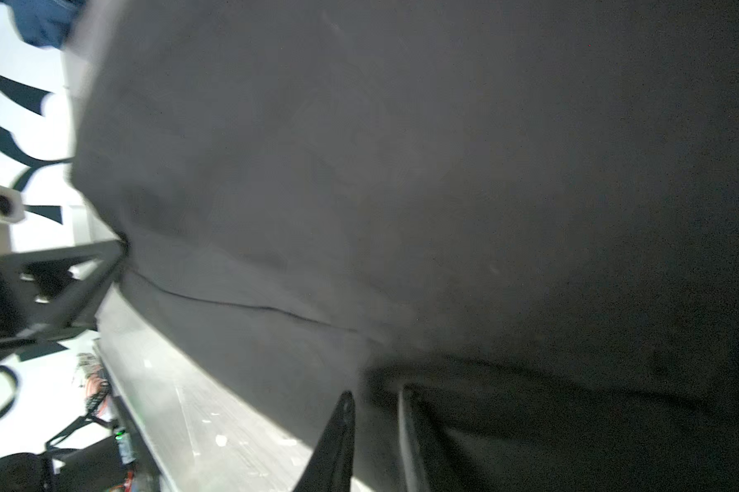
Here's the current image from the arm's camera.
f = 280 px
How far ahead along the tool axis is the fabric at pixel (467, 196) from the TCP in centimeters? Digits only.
1.1

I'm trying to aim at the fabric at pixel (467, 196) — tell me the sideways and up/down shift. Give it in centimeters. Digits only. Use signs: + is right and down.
(2.2, -6.5)

